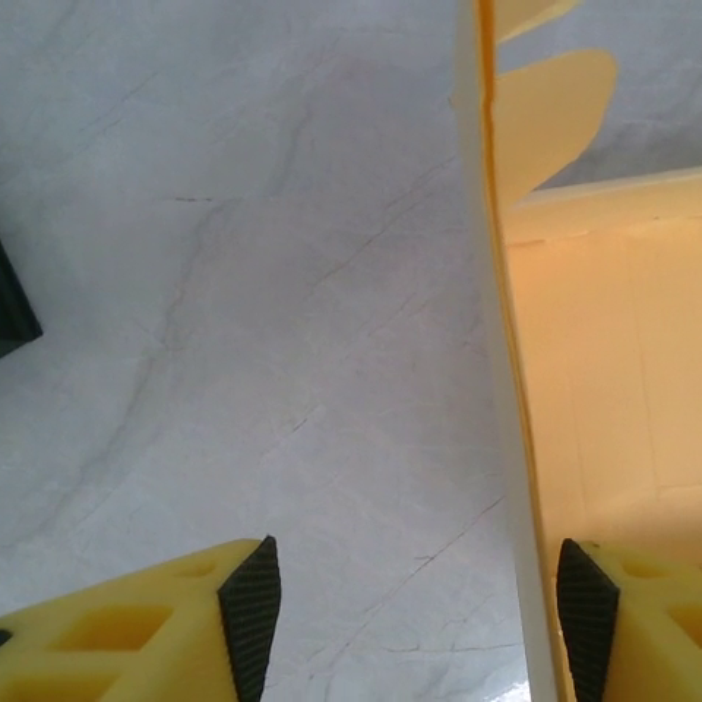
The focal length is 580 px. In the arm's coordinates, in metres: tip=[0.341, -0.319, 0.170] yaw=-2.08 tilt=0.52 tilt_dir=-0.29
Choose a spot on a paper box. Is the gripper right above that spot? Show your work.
Paper box: at (664, 340)
Where the gripper would land: (461, 455)
Error right in the picture ≈ 0.082 m
Error up in the picture ≈ 0.048 m
Picture right, in the arm's axes = (cos(yaw), sin(yaw)) = (cos(-2.08), sin(-2.08)) = (-0.487, -0.873)
Picture up, in the arm's axes = (-sin(yaw), cos(yaw)) = (0.873, -0.487)
Move = error right × picture right + error up × picture up = 0.082 × (-0.487, -0.873) + 0.048 × (0.873, -0.487) = (0.002, -0.095) m
Goal = tip + move = (0.341, -0.319) + (0.002, -0.095) = (0.343, -0.414) m
Distance to move = √(0.002² + (-0.095)²) = 0.095 m
Lined up (within 0.02 m)? 0.095 ≥ 0.02, so no
